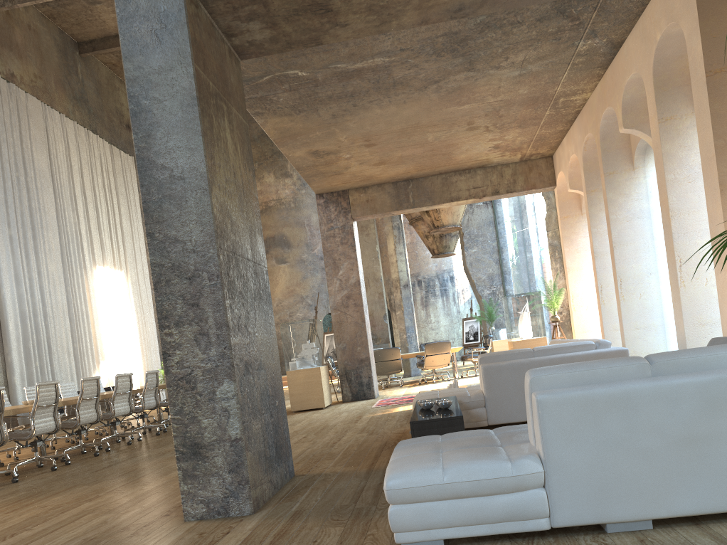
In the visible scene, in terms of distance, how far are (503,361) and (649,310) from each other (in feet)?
10.8

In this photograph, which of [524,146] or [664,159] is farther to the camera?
[524,146]

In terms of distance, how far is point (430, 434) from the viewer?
4.21 m

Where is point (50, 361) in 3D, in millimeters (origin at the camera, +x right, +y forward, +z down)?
(-7890, 15620, 2228)

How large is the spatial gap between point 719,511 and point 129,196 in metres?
21.8

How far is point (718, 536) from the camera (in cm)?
233

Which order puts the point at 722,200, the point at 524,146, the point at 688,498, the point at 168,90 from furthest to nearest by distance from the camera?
the point at 524,146 > the point at 722,200 > the point at 168,90 > the point at 688,498

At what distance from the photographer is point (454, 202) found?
37.6 feet

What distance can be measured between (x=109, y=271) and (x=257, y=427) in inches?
672

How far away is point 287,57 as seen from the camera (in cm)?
648

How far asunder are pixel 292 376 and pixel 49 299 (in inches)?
352

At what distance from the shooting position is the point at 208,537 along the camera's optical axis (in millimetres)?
3243

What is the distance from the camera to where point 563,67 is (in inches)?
300

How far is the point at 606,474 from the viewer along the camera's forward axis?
99.6 inches

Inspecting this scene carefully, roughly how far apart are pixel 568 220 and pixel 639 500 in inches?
364

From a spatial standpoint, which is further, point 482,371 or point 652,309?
point 652,309

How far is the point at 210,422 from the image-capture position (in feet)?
12.2

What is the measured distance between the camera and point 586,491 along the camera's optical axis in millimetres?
2531

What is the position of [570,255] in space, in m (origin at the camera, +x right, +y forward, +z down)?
(3.64, 11.16, -0.30)

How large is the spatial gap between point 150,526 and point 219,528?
0.57 meters

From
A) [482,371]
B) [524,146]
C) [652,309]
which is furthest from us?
[524,146]

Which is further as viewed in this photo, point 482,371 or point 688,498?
point 482,371

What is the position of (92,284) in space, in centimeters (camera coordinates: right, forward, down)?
(-790, 1832, 37)
